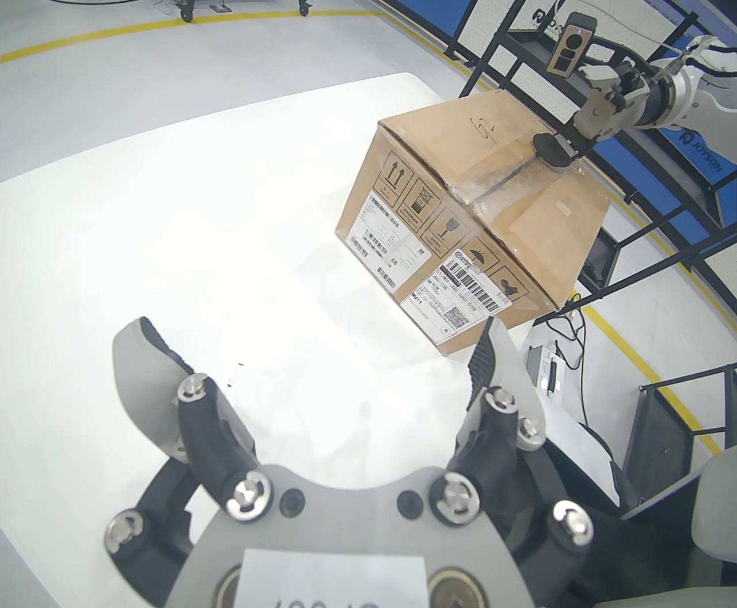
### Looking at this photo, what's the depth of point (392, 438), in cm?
Approx. 29.8 centimeters.

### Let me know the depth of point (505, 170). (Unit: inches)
Approx. 11.7 inches.

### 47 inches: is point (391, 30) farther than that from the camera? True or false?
True.

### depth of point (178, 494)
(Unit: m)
Approx. 0.074 meters.

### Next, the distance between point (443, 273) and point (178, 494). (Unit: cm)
Approx. 28.5 centimeters.

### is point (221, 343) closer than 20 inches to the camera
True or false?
True.

